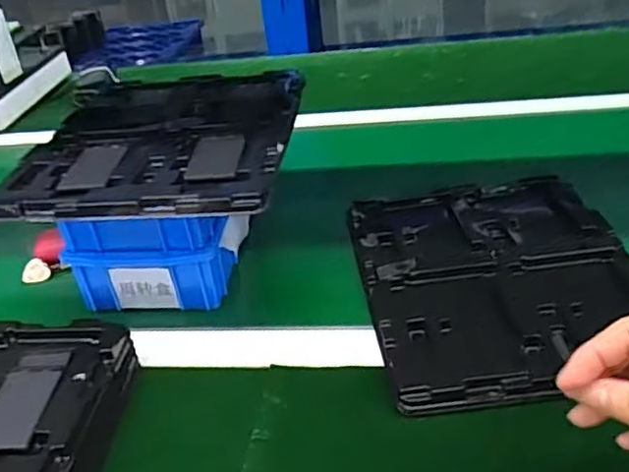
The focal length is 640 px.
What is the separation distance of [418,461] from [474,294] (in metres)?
0.163

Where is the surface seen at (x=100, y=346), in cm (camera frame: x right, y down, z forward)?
(-15.1, 7.8, 44.6)

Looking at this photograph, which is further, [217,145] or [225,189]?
[217,145]

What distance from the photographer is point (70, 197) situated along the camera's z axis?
449mm

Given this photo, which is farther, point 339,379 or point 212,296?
point 212,296

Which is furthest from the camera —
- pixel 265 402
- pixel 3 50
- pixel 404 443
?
pixel 3 50

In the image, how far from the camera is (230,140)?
20.37 inches

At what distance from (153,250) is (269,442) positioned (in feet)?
0.623

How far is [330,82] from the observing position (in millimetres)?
1082

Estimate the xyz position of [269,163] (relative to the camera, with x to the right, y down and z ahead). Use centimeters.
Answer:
(-3.4, -5.4, 47.9)

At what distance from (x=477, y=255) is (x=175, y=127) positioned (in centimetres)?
28.9

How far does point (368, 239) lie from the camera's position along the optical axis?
60.5cm

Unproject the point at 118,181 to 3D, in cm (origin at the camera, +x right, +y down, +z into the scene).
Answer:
(-14.7, -4.1, 47.3)

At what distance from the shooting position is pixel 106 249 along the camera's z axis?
0.525 m

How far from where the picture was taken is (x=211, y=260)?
0.527 m

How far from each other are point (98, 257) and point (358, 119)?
0.516m

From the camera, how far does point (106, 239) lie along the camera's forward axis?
51.9cm

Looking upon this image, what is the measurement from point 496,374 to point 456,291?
0.299ft

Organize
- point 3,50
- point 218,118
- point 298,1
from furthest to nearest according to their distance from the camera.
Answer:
1. point 298,1
2. point 3,50
3. point 218,118

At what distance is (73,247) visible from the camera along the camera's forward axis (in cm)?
52.5

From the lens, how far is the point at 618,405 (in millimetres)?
296

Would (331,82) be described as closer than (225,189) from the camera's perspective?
No

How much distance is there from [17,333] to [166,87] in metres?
0.308
